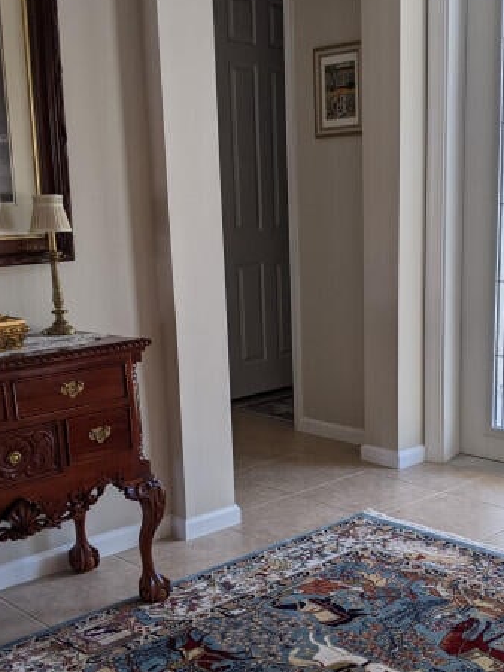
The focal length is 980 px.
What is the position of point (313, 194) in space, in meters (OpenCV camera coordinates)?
(0.32, -0.72, 5.05)

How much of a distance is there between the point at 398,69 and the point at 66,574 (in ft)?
8.32

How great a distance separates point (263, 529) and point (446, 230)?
163cm

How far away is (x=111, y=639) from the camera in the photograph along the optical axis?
2.93 meters

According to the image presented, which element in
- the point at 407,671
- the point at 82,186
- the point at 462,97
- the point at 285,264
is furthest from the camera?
the point at 285,264

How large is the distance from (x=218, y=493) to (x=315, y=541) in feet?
1.47

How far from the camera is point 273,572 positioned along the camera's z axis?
338 cm

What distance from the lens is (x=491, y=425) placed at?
4.51 metres

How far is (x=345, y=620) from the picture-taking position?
2.97 m

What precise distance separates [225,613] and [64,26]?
6.58 ft

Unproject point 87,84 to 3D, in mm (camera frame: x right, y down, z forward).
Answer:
(-558, -855, 3458)

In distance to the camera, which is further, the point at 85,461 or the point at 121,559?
the point at 121,559

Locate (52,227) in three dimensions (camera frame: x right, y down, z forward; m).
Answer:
(-0.63, -0.34, 3.17)

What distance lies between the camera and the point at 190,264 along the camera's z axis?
368 centimetres

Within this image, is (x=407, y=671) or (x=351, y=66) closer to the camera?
(x=407, y=671)

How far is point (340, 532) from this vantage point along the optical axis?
3.73 m

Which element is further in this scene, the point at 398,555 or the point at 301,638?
the point at 398,555

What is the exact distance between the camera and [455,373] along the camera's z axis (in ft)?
15.1

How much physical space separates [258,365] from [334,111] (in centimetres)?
192

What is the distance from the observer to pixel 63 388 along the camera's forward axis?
2976mm

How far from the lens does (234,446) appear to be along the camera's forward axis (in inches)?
202

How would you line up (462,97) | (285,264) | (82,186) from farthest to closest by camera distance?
(285,264)
(462,97)
(82,186)

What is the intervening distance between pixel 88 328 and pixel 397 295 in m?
1.56
